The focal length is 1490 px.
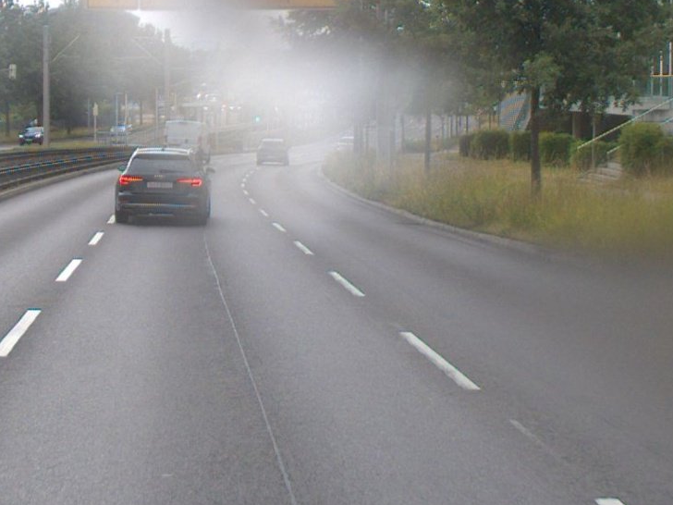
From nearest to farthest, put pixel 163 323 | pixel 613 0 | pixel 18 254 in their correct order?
1. pixel 163 323
2. pixel 18 254
3. pixel 613 0

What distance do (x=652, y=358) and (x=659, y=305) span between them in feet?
13.2

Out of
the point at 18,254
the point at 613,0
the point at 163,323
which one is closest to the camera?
the point at 163,323

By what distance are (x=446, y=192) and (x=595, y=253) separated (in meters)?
12.2

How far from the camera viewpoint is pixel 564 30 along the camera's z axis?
2676 centimetres

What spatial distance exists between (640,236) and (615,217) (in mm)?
3425

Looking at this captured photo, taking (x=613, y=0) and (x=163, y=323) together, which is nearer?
(x=163, y=323)

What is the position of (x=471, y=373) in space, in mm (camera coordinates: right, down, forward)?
(924, 793, 10589)

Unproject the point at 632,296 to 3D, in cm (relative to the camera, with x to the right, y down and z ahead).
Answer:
(314, 43, 1636)

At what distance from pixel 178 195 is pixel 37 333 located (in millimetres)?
15261

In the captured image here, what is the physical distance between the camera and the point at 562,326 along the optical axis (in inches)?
527

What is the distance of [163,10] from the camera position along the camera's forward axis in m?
55.3

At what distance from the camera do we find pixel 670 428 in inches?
344

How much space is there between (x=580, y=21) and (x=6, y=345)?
64.2 feet

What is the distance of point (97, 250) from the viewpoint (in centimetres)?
2128

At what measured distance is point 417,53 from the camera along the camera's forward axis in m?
40.0

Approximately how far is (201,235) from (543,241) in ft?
19.4

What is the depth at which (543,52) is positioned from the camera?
27.3m

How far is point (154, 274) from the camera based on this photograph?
1760 cm

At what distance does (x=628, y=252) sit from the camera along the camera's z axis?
1924cm

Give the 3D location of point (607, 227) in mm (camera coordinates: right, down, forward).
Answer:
(3878, -367, 21910)
